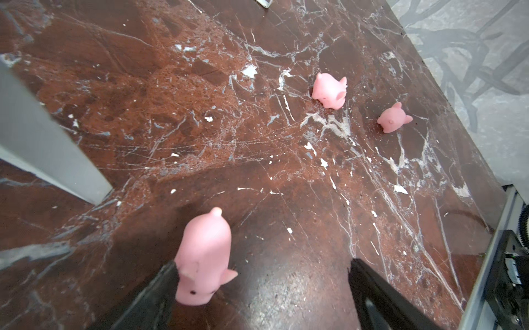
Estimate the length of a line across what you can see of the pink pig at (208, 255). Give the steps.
True size ≈ 3.1 cm
Opposite edges: (175, 257), (229, 255)
Apparent size = sqrt((229 - 175)^2 + (257 - 255)^2) = 54 px
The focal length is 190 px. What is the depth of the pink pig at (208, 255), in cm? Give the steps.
Distance = focal length * true size / apparent size = 190 * 3.1 / 54 = 10.9 cm
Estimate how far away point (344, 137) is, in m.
0.237
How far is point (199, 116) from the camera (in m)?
0.159
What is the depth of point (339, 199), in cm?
19.9
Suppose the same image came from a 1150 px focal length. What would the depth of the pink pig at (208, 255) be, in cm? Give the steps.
Distance = focal length * true size / apparent size = 1150 * 3.1 / 54 = 66.0 cm
